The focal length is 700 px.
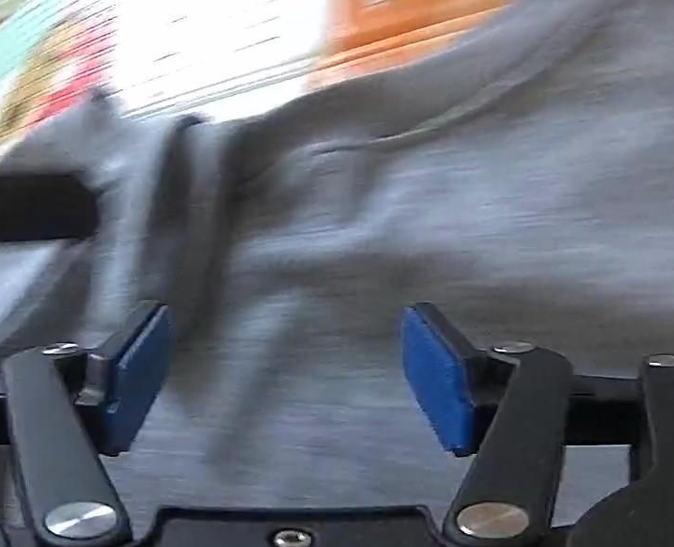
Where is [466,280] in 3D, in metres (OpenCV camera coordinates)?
(0.048, 0.003, 0.261)

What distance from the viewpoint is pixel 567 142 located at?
268mm

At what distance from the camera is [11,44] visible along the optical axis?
1.969 feet

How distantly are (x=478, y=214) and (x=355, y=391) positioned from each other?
84mm

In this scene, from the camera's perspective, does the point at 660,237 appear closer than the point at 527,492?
No

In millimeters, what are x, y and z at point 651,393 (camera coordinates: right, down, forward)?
(41, 17, 85)

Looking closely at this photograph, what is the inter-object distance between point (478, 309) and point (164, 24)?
34.2cm

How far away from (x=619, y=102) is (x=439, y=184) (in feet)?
0.268

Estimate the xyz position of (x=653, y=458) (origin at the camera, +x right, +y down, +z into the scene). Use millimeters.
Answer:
(34, 21, 69)

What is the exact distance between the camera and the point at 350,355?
0.270 meters

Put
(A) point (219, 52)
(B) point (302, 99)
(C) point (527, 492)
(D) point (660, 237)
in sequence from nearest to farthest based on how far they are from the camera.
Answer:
(C) point (527, 492), (D) point (660, 237), (B) point (302, 99), (A) point (219, 52)

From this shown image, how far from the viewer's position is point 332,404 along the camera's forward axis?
26.8cm

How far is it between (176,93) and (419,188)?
215 millimetres

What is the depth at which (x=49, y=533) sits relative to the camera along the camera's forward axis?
5.7 centimetres

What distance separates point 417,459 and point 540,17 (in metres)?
0.194

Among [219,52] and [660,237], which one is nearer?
[660,237]

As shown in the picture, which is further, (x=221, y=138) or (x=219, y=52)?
(x=219, y=52)

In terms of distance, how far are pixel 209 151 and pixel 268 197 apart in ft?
0.131

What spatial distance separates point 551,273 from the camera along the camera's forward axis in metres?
0.249

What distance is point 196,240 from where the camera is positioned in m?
0.300

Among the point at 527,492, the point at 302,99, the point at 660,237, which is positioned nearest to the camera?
the point at 527,492

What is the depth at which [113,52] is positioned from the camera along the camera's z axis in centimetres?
49.3

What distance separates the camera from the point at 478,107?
0.288 metres
